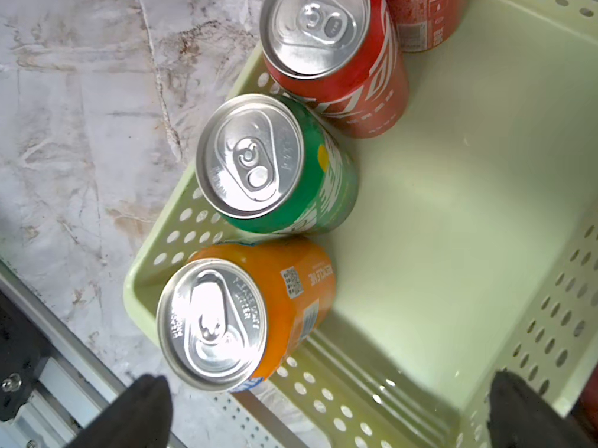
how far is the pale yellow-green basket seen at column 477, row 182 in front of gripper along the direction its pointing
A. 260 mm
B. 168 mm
B
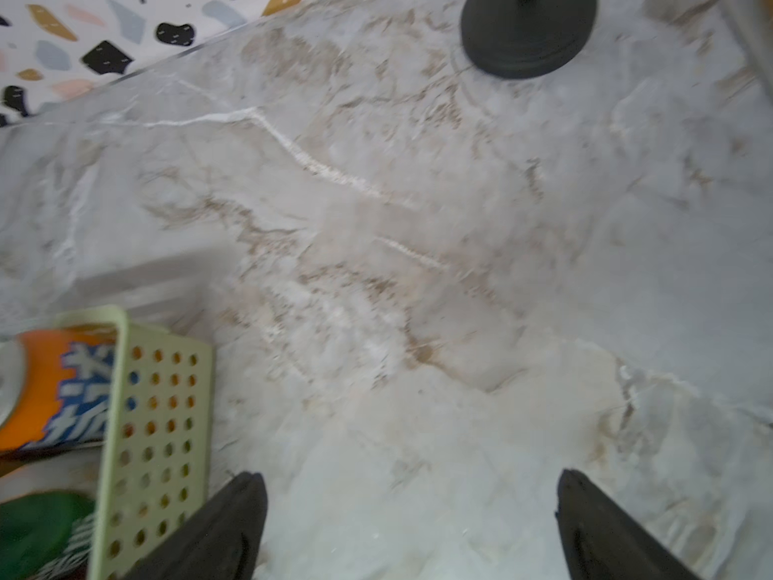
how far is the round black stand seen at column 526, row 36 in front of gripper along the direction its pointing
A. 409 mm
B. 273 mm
B
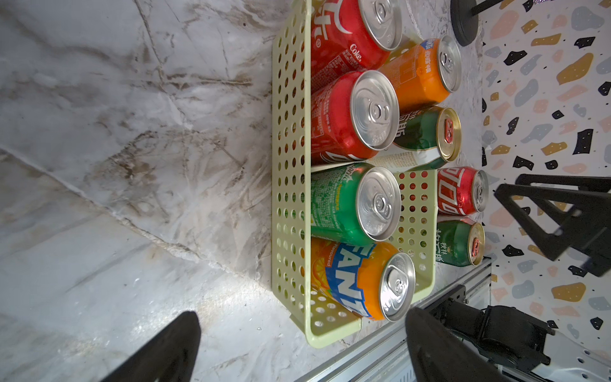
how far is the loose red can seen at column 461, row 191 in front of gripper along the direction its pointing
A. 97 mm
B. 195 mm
B
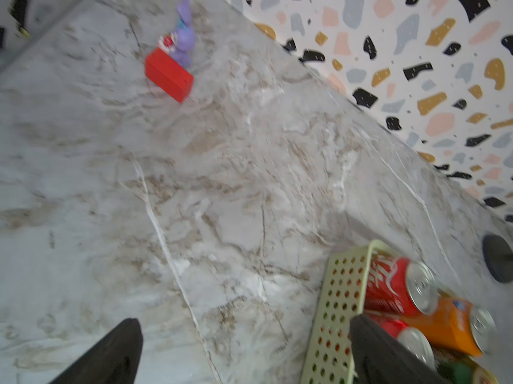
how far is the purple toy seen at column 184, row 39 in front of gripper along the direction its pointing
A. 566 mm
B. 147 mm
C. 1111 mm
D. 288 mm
D
